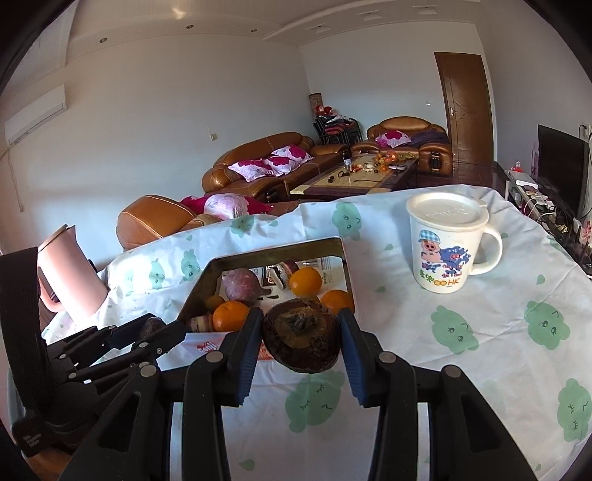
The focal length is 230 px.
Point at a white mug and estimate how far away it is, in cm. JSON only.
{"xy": [448, 224], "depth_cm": 18.2}
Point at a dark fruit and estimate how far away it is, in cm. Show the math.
Location: (300, 331)
Opposite edges: (262, 335), (340, 335)
Size in the image = 340 - 262 = 78 px
Real size ~ 3.8 cm
Distance = focal length * real size / size in the image = 230 * 3.8 / 78 = 11.2 cm
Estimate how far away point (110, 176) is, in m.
1.626
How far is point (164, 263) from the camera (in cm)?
39.5
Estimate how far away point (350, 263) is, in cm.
32.0
